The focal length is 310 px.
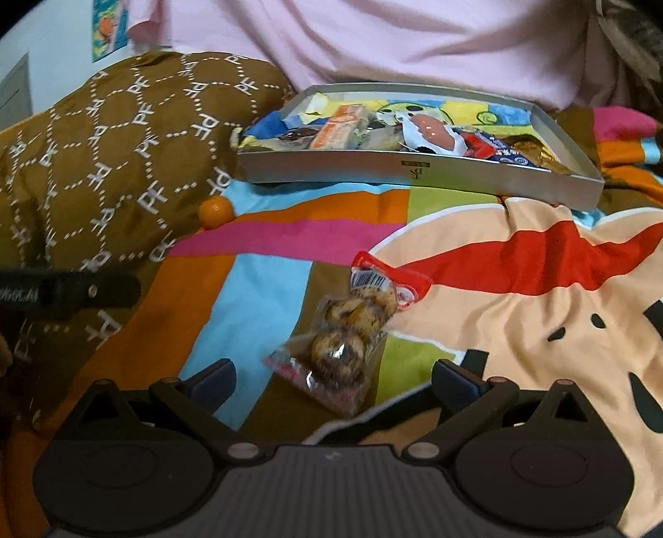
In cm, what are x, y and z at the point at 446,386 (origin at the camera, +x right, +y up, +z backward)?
(4.5, -3.9, -11.3)

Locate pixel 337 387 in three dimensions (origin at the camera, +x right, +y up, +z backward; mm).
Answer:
(2, -55, -165)

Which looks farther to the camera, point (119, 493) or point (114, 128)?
point (114, 128)

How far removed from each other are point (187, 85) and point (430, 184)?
0.327 m

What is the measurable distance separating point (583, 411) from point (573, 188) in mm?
234

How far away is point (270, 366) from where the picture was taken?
182mm

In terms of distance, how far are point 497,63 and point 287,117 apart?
0.350 m

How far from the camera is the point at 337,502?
4.2 cm

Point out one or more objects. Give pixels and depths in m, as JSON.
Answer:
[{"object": "colourful cartoon blanket", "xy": [539, 311], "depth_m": 0.182}, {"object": "grey shallow box", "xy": [414, 174], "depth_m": 0.243}, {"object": "small orange", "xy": [216, 212], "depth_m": 0.269}]

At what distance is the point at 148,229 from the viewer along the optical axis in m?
0.244

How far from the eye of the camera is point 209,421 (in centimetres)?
6.7

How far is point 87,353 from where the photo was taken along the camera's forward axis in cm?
16.3

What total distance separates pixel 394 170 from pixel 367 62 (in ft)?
0.890

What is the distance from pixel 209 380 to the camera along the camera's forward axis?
10.3cm

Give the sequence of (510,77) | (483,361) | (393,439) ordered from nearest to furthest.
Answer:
(393,439) → (483,361) → (510,77)

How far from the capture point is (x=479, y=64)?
34.6 cm

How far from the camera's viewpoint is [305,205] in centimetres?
26.9

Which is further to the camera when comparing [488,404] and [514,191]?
[514,191]
